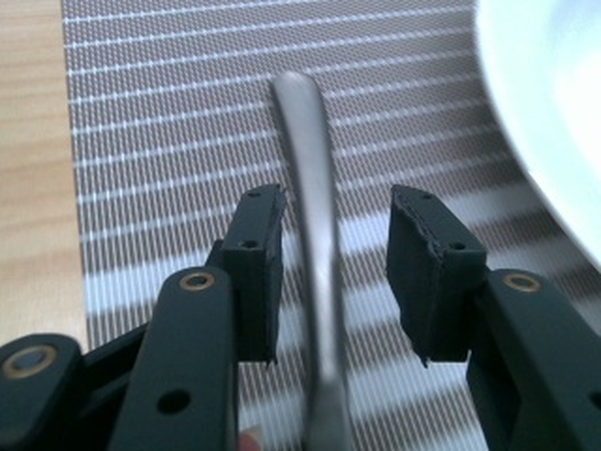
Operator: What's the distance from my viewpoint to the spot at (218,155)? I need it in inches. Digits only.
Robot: 5.4
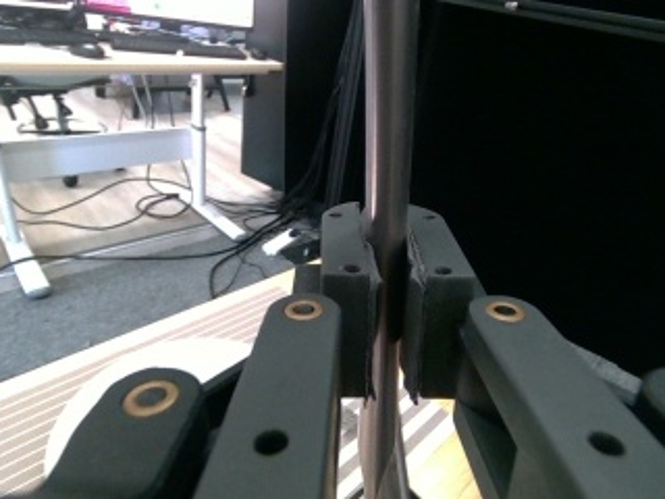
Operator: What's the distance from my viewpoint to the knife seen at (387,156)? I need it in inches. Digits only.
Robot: 3.3
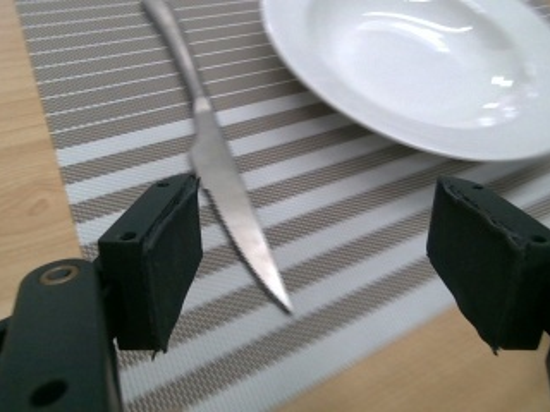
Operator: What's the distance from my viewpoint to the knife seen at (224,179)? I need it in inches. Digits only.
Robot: 7.6
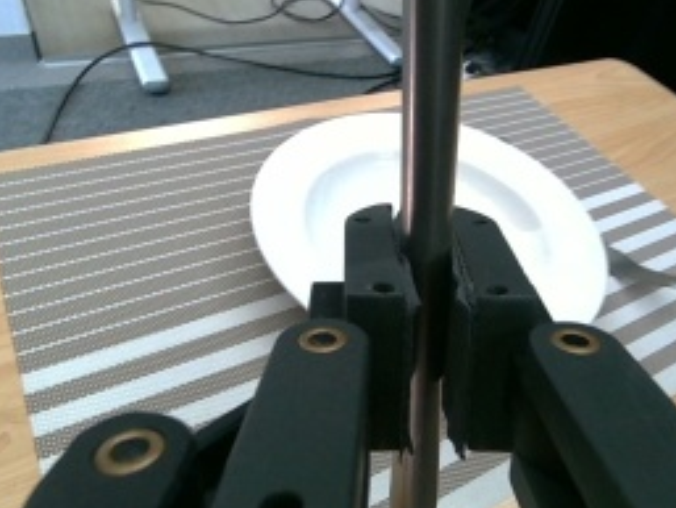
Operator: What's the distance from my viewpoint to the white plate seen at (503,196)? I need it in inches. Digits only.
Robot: 14.9
